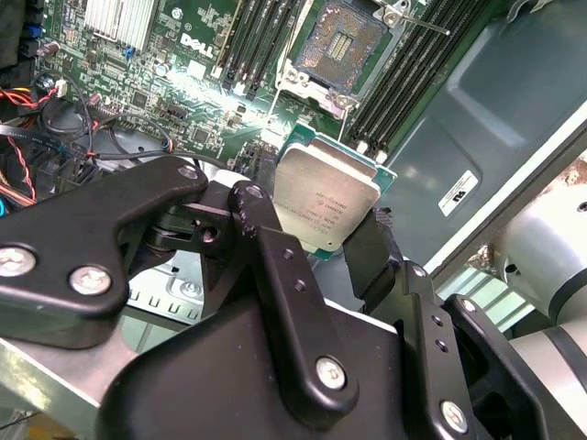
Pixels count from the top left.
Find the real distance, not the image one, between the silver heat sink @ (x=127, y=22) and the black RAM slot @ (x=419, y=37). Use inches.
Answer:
8.7
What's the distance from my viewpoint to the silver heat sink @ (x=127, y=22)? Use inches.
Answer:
10.6
